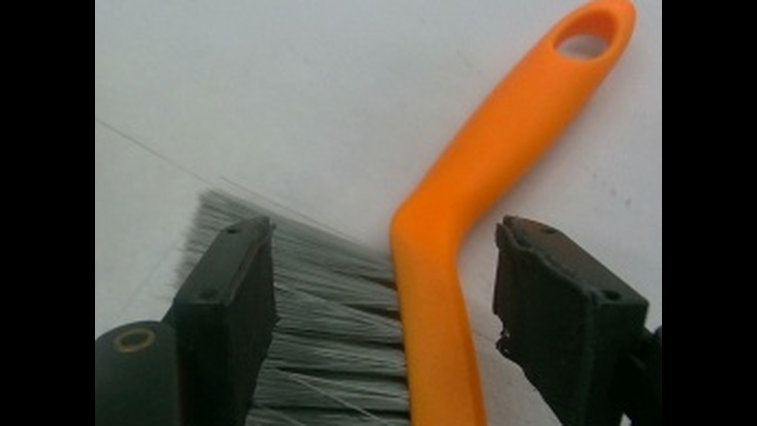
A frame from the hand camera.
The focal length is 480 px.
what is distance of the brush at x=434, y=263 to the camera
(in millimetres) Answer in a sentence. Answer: The brush at x=434, y=263 sits 114mm from the camera.
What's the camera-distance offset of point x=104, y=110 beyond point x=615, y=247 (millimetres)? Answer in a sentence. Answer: From the viewpoint, point x=104, y=110 is farther than point x=615, y=247 by approximately 44mm.
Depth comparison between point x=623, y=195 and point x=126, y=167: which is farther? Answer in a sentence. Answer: Of the two, point x=623, y=195 and point x=126, y=167, the farther is point x=126, y=167.
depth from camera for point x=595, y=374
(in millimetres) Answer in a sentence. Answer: The camera sees point x=595, y=374 at a depth of 71mm.
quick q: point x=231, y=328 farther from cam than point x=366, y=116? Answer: Nope
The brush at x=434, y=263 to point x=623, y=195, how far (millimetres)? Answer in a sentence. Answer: The segment joining the brush at x=434, y=263 and point x=623, y=195 has a length of 66mm.
